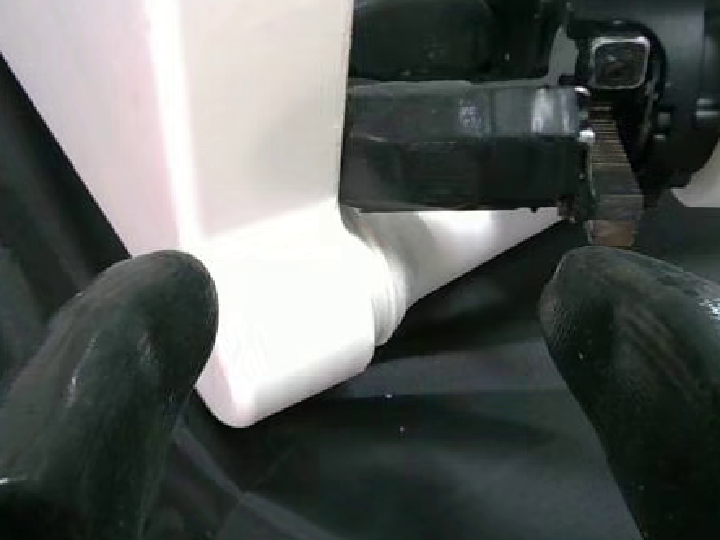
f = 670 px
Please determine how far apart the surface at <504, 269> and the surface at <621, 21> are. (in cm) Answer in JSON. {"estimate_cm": 8.4}
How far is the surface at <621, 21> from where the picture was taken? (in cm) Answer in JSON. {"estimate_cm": 12.8}
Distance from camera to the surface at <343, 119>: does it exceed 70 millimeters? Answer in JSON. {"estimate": true}
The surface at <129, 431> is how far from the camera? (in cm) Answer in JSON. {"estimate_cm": 6.9}
